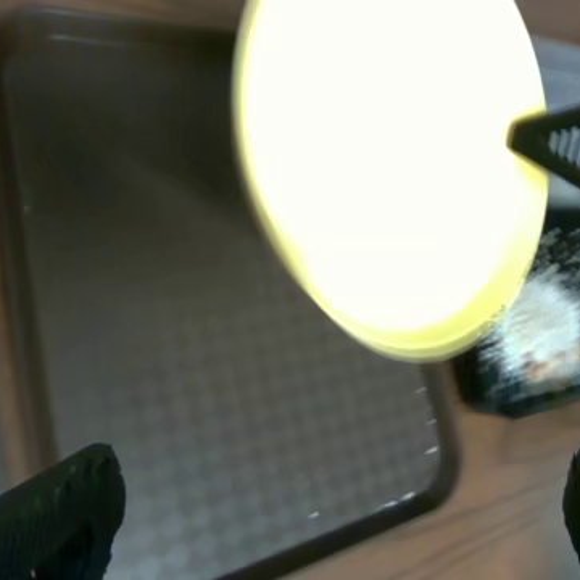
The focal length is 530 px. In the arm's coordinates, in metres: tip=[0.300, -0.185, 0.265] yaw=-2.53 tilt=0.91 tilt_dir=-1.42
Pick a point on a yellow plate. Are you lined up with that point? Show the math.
Yellow plate: pixel (385, 86)
Where the gripper would land if lowered straight down: (114, 467)
Error right in the image ≈ 0.060 m
Error up in the image ≈ 0.159 m
Image right, in the arm's axes = (cos(yaw), sin(yaw)) = (cos(-2.53), sin(-2.53)) = (-0.819, -0.574)
Image up, in the arm's axes = (-sin(yaw), cos(yaw)) = (0.574, -0.819)
Move = error right * image right + error up * image up = 0.060 * (-0.819, -0.574) + 0.159 * (0.574, -0.819) = (0.042, -0.165) m
New position = tip + move = (0.300, -0.185) + (0.042, -0.165) = (0.342, -0.350) m
Distance to move = sqrt(0.042^2 + (-0.165)^2) = 0.170 m
Lined up (within 0.02 m)? 0.170 >= 0.02, so no
